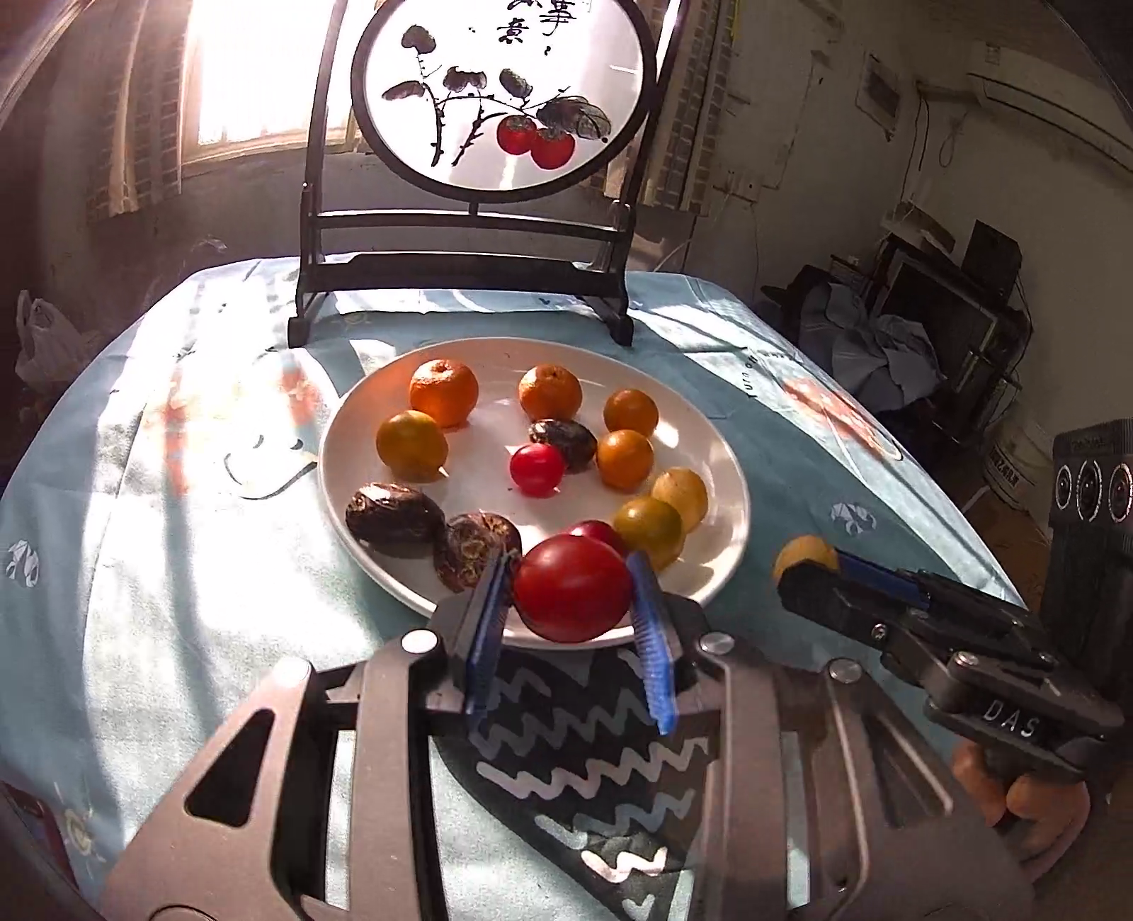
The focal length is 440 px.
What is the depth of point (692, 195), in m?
0.898
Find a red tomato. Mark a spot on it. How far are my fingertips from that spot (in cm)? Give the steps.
Where the fingertips would meet: at (565, 563), depth ≈ 13.1 cm
Red tomato: at (572, 589), depth ≈ 10.3 cm
Ahead = object depth - fingertip depth = 10.3 - 13.1 = -2.8 cm
Right of the fingertips ≈ 0.2 cm
Down from the fingertips ≈ -0.1 cm
Total distance = √(ahead² + right² + down²) = √((-2.8)² + 0.2² + (-0.1)²) = 2.8 cm
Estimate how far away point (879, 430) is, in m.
0.446
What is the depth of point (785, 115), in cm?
90.9
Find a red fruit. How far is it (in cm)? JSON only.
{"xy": [552, 148], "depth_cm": 36.3}
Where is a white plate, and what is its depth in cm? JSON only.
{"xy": [478, 484], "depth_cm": 25.7}
